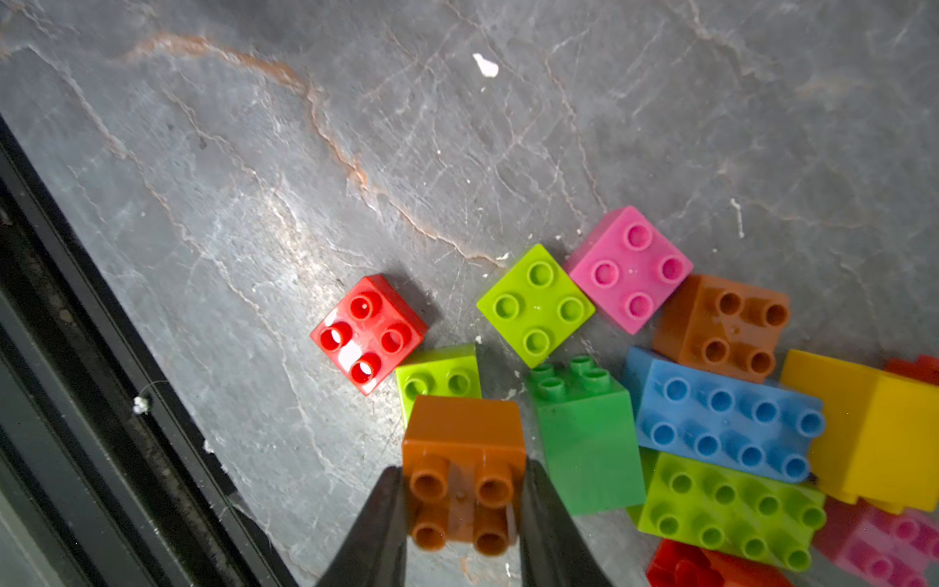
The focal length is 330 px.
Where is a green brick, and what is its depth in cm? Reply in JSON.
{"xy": [536, 306], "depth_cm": 12.0}
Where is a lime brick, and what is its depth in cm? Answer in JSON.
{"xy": [741, 514], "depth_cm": 12.4}
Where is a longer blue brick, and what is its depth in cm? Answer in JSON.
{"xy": [722, 420], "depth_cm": 12.1}
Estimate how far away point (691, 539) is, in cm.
12.6
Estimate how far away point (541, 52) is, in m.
0.130
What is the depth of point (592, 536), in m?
0.149
